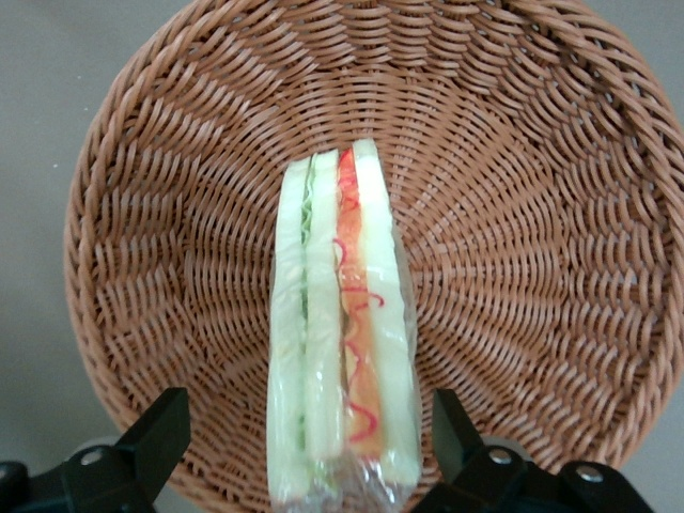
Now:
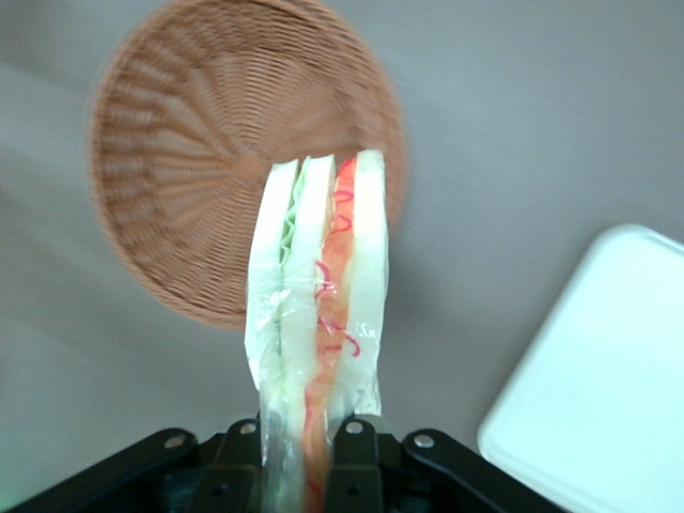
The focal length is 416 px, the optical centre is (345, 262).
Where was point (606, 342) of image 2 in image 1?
out of view
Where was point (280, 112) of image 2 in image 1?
[448, 197]
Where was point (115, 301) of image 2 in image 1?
[58, 404]
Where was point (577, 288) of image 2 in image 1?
out of view
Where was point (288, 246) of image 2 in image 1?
moved
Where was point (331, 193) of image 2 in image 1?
moved
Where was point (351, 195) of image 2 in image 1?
moved
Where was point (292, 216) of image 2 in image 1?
moved
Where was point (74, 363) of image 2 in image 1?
out of view
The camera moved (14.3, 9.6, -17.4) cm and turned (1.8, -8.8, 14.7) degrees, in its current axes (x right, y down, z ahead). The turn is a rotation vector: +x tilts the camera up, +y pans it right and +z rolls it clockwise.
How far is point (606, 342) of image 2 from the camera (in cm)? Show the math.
Match in image 1: out of view, so can't triangulate
Depth ≈ 38.3 cm
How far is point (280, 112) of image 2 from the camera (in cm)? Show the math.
Match in image 1: (448, 197)
Lens distortion: small
With the camera's turn undone = (448, 197) rotated by (-1.8, 8.8, -14.7) degrees = (498, 174)
Parallax in x = 498 − 280 = 218 px
Pixels from centre = 498 − 345 = 153 px
Depth = (focal length × move right − pixels from centre × move ahead) ÷ parallax = (416 × 14.3 − 153 × (-17.4)) ÷ 218 = (5948.8 − (-2662.2)) ÷ 218 = 8611 ÷ 218 = 39.5 cm
